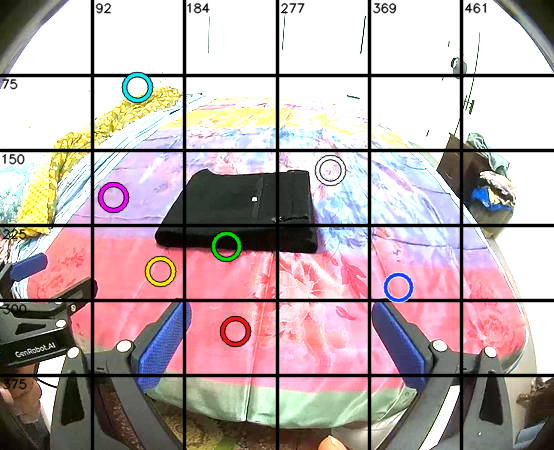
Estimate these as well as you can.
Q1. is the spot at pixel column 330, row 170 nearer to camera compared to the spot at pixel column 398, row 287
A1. No.

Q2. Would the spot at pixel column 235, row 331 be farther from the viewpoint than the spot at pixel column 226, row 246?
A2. No.

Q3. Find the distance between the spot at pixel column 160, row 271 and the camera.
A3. Approx. 0.323 m.

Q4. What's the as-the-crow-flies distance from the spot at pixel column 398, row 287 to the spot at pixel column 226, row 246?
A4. Approx. 0.306 m.

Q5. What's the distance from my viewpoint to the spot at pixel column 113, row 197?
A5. Approx. 0.465 m.

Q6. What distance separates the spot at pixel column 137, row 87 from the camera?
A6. Approx. 0.938 m.

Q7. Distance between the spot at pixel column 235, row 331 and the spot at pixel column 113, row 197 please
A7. Approx. 0.523 m.

